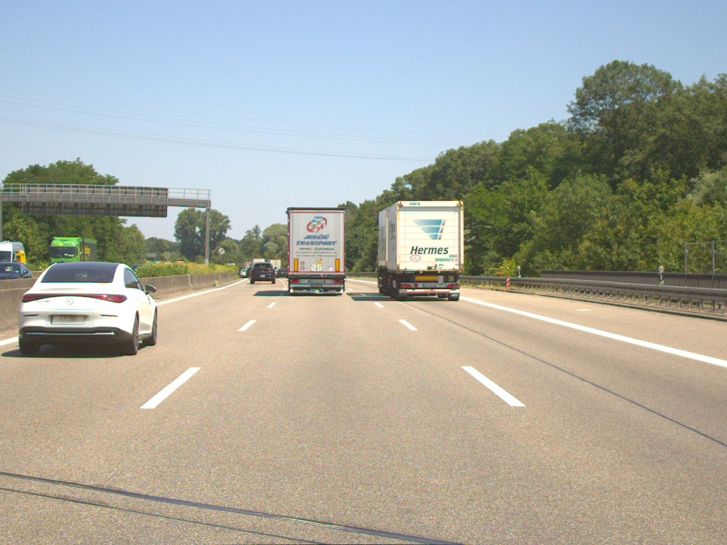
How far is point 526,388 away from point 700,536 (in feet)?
34.5

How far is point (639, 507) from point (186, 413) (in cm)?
708

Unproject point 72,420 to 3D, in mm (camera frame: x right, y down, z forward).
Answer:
(-2893, 1465, 15435)

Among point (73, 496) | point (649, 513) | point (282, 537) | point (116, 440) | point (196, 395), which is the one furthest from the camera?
point (196, 395)

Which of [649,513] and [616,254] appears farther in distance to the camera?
[616,254]

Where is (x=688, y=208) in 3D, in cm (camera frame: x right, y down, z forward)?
(1583, -309, 7627)

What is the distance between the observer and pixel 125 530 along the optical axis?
359 inches

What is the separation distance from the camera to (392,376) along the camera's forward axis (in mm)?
21573

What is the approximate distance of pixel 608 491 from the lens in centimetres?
1078

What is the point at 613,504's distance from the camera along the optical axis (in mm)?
10133

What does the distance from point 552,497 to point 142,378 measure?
11.3 meters

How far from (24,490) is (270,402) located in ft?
22.7

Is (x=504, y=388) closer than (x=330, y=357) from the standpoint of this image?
Yes

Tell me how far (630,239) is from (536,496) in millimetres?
68121

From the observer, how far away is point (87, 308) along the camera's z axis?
21.7 meters

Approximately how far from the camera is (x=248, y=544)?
28.3 feet

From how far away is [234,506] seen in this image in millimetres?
10007

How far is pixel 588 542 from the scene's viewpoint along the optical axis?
28.8ft

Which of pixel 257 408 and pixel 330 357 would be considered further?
pixel 330 357

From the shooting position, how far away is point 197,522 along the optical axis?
30.7ft

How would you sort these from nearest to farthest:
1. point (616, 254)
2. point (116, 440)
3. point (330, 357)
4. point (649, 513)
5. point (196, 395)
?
point (649, 513), point (116, 440), point (196, 395), point (330, 357), point (616, 254)

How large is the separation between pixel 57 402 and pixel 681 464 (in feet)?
26.2

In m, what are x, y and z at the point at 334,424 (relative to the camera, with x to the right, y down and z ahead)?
(-0.28, 1.47, 15.16)
